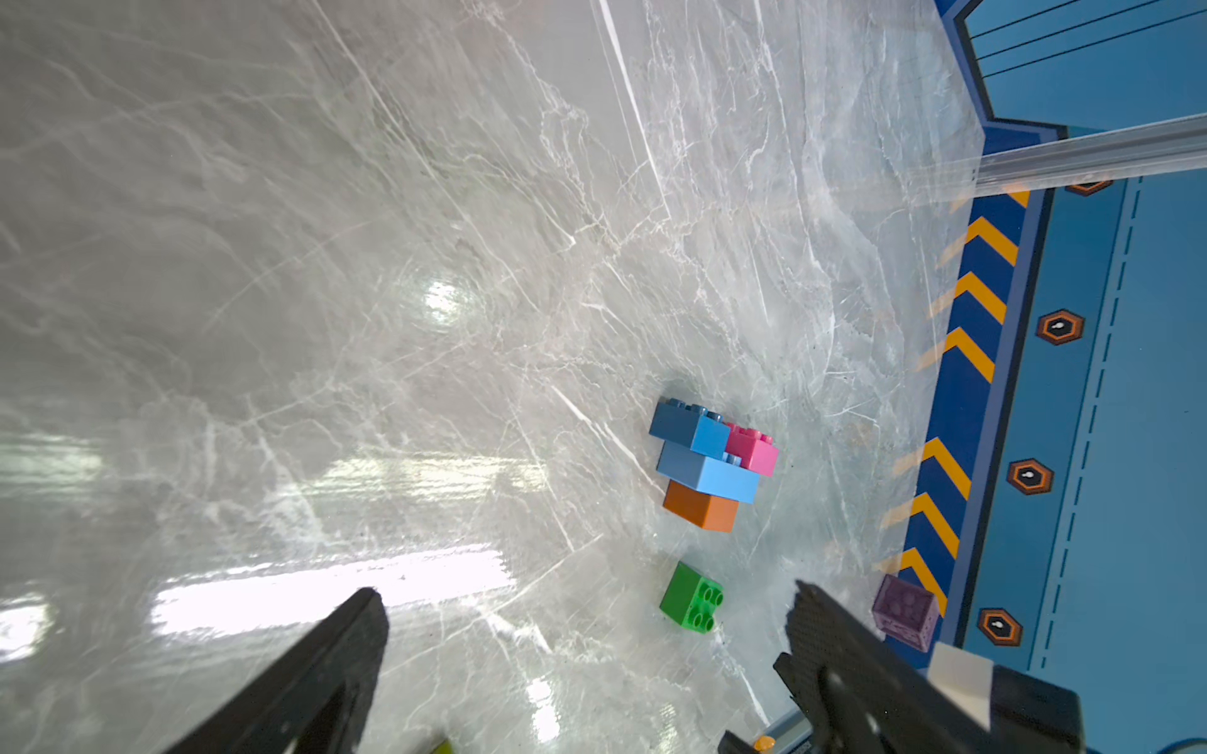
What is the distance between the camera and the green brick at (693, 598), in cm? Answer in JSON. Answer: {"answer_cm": 27.2}
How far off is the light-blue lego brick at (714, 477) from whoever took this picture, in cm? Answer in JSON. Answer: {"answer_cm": 24.5}
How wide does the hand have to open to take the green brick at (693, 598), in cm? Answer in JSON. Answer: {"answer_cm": 3.6}
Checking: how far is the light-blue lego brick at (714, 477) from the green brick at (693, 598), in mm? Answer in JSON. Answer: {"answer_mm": 84}
